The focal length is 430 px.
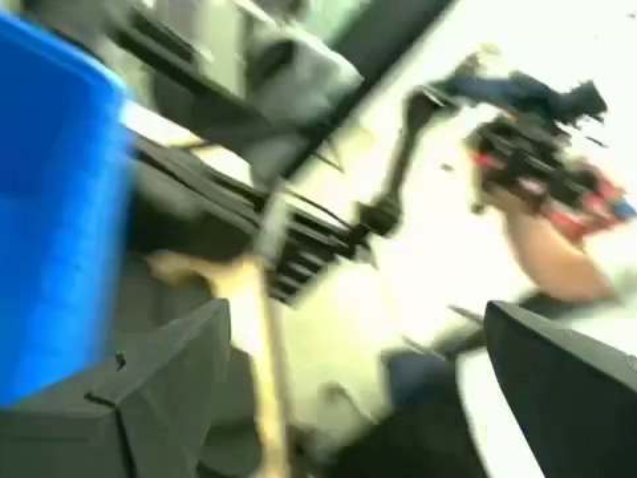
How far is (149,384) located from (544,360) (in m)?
0.071

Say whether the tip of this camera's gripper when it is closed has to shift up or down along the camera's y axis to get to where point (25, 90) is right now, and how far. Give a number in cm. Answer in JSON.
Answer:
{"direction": "up", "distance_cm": 17.1}

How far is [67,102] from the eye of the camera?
0.451 m

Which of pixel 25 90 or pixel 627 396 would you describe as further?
pixel 25 90

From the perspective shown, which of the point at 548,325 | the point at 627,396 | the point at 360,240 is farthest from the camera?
the point at 360,240

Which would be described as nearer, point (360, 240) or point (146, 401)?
point (146, 401)

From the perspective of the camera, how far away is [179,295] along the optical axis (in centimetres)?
54.6

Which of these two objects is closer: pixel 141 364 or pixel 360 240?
pixel 141 364

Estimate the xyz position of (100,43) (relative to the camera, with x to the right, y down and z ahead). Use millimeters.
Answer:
(-299, -268, 588)

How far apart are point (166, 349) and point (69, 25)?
0.652 meters

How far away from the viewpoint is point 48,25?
559 millimetres

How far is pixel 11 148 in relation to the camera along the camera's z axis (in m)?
0.466

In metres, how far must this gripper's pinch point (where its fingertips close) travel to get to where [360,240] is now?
0.795

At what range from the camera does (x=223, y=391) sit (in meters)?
0.468

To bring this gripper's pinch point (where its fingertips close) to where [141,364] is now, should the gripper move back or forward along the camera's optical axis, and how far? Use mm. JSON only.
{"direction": "back", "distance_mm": 39}

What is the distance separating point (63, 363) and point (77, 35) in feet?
1.616

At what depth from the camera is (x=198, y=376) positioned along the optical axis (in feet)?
0.274

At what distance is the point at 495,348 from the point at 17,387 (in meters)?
0.275

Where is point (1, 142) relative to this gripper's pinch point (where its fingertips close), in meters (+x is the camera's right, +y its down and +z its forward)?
(-0.352, -0.124, 0.352)

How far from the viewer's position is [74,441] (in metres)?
0.048

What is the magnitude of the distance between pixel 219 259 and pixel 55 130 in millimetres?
272

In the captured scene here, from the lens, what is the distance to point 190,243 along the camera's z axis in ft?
1.991

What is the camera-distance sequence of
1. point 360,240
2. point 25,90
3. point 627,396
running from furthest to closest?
point 360,240 → point 25,90 → point 627,396

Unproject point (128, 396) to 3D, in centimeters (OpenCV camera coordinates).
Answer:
(-2.7, 2.2, 6.0)

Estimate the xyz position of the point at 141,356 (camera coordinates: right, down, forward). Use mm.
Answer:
(-30, 20, 73)

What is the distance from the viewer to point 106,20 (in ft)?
1.912
